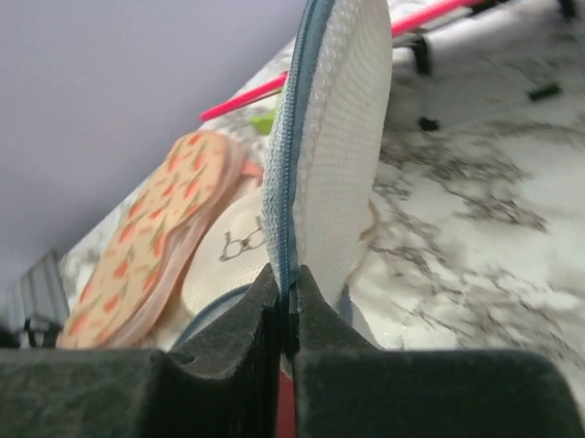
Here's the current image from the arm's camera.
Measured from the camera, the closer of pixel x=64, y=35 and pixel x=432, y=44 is pixel x=432, y=44.
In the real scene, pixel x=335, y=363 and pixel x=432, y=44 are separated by 22.6 inches, point to point.
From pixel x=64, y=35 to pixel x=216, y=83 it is 9.2 inches.
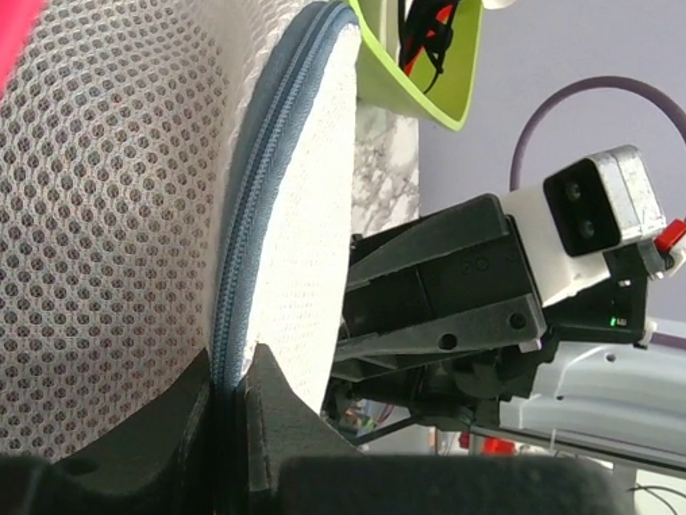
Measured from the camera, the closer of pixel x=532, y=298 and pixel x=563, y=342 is pixel x=532, y=298.
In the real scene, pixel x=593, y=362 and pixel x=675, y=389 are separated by 2.0 inches, point to point.
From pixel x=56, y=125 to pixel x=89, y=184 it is 0.7 inches.
